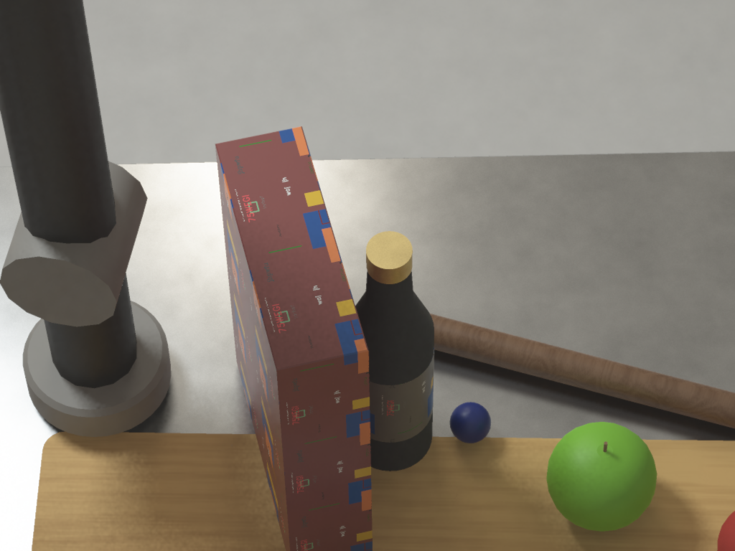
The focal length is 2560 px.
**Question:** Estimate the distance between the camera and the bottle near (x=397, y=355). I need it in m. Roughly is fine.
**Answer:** It's 1.7 meters away.

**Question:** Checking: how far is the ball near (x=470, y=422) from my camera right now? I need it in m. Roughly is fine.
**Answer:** 1.8 meters.

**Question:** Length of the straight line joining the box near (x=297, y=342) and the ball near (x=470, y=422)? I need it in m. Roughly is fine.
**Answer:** I'd say 0.3 meters.

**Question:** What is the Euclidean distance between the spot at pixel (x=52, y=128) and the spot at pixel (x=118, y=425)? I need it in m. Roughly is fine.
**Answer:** Looks like 0.3 meters.

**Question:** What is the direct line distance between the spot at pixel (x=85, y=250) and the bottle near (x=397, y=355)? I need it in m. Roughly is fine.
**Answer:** Estimated: 0.2 meters.

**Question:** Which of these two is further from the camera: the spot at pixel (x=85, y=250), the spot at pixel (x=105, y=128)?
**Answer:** Probably the spot at pixel (x=105, y=128).

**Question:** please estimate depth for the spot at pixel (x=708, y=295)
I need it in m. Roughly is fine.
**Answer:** Approximately 1.9 meters.

